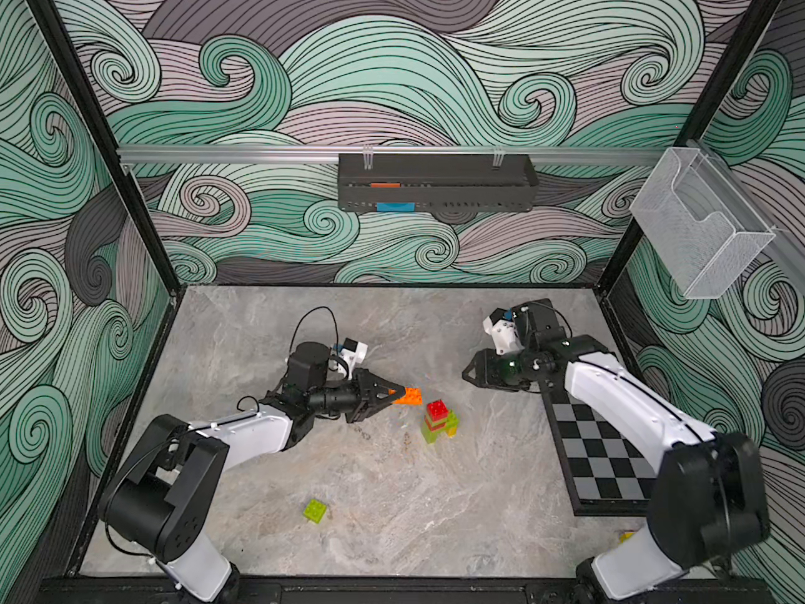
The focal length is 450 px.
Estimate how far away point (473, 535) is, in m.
0.831
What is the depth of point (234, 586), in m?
0.666
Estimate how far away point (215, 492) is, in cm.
49.2
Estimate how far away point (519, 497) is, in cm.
87.3
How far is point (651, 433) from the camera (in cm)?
49.5
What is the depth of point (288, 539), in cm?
82.4
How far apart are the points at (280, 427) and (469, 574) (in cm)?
43.6
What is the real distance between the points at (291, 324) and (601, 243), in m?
0.828
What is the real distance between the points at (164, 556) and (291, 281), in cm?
87.2
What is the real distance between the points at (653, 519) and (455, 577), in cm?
41.3
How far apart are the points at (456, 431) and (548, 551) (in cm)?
26.9
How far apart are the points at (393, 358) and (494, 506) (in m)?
0.391
